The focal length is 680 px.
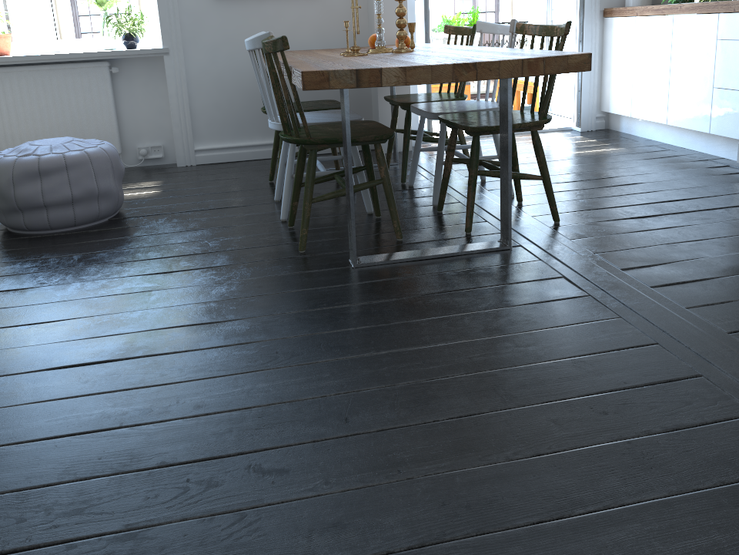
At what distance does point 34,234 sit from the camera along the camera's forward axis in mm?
3094

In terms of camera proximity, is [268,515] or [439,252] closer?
[268,515]

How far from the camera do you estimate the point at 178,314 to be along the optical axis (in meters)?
2.15

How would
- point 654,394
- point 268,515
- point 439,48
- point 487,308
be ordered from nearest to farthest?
point 268,515 < point 654,394 < point 487,308 < point 439,48

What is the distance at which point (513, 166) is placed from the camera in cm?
308

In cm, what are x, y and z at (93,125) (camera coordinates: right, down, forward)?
(-178, -98, 429)

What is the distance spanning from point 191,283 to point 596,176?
228cm

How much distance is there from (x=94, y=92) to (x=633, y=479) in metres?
3.98

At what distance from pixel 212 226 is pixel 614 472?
85.8 inches

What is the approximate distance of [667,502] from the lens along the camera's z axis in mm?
1262

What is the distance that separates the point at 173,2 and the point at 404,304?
9.71 ft

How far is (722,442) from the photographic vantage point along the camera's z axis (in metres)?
1.41

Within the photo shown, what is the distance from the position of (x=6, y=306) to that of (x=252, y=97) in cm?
251

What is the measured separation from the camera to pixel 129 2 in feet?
14.7

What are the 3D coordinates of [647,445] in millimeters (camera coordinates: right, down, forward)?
(563, 337, 1418)

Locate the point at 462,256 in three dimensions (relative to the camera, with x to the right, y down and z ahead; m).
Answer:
(0.35, -0.08, 2.53)

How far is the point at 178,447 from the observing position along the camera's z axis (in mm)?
1495

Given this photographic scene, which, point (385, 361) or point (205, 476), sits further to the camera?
point (385, 361)

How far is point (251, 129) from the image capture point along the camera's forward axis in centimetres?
448

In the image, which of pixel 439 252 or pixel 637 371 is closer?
pixel 637 371

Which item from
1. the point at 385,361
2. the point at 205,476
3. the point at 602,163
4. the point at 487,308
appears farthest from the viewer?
the point at 602,163

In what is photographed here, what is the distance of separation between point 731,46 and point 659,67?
647 mm

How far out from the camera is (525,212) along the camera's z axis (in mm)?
3037
